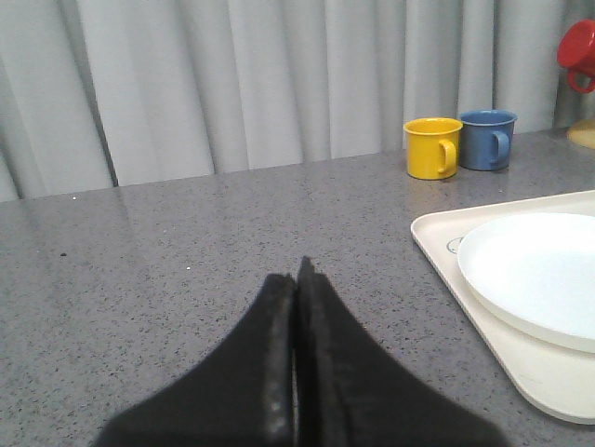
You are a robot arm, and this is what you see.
Is the tray near (437, 234) in excess of 40 cm from the lens?
Answer:
Yes.
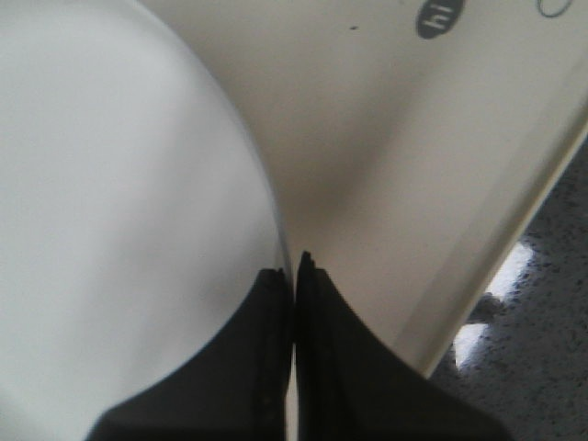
Is the tray near (386, 148) in excess of 50 cm from the lens?
Answer:
No.
